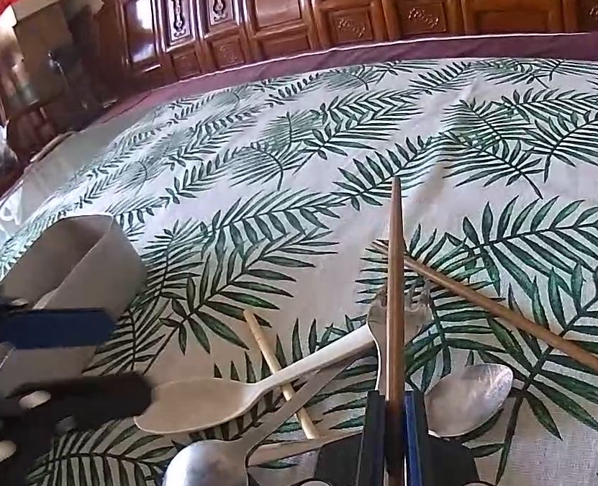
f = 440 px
What's the z-distance of the point at (34, 139) from the camera? No need to be exact. Write numbers in words. -> One hundred sixty-six centimetres.
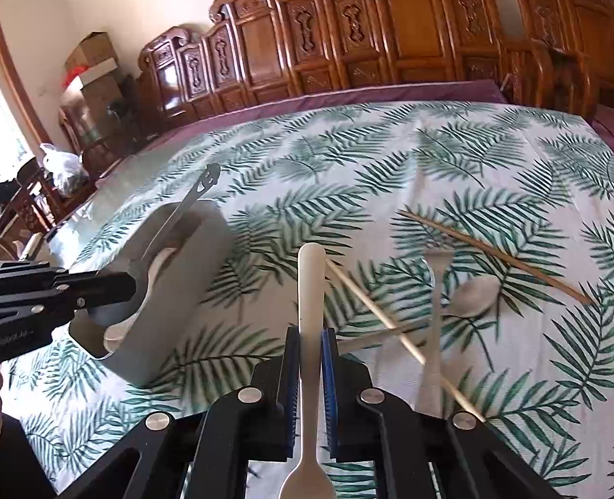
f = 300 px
What's the z-distance of the point at (122, 292) from the camera? No need to be exact. Write numbers in words. -> Sixteen centimetres.
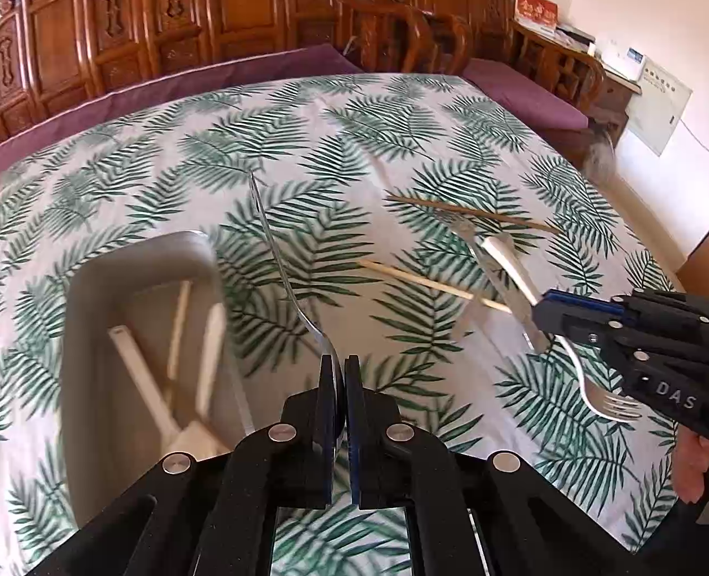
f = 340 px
What's the z-distance of the point at (131, 392) from the camera? No need to be exact. Write numbers in words. -> Twenty centimetres.
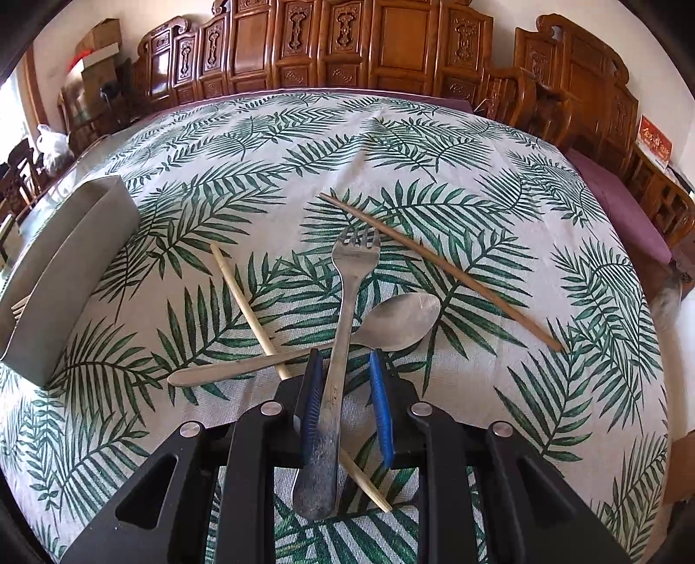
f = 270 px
What's the z-distance of the point at (350, 498) from the camera? No need to be exact. Write numbers in words. -> Nine centimetres.
